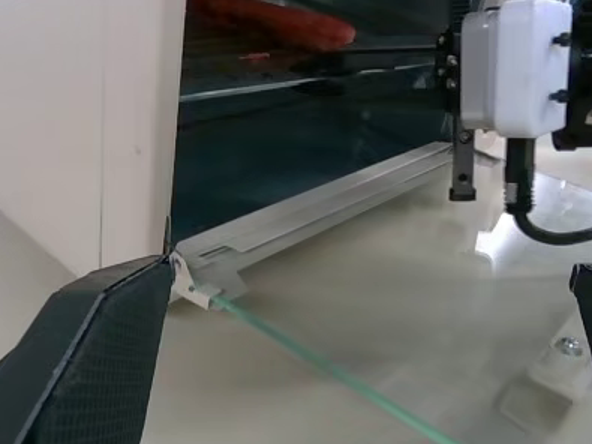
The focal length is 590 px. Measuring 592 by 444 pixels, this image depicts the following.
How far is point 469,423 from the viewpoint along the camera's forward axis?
211 mm

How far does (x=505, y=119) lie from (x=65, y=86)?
0.170 m

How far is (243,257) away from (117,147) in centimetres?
6.0

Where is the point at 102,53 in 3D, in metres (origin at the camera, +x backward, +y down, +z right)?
(-0.186, -0.052, -0.059)

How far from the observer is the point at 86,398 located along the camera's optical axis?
67 millimetres

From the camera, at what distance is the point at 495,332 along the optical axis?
0.260m

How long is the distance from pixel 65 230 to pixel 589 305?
199 mm

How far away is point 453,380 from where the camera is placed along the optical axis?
231 mm

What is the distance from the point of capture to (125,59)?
0.594 ft

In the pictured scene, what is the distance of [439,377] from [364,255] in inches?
3.54

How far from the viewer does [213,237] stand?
0.730ft

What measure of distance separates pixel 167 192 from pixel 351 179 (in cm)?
10.2

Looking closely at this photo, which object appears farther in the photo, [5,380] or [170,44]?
[170,44]

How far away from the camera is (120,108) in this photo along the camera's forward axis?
19.0cm

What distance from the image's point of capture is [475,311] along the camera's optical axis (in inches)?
10.78

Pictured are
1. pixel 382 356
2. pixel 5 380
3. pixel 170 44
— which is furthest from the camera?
pixel 382 356

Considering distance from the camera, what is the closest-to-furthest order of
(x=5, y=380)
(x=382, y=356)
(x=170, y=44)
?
(x=5, y=380) < (x=170, y=44) < (x=382, y=356)

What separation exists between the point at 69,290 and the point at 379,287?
0.715 ft

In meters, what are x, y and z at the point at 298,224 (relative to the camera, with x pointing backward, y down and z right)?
(-0.245, 0.001, 0.001)

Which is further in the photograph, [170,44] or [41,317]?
[170,44]

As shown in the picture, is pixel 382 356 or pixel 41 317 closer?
pixel 41 317

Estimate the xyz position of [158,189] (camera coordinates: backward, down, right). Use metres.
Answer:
(-0.198, -0.011, -0.045)

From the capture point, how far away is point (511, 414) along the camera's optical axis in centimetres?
21.6
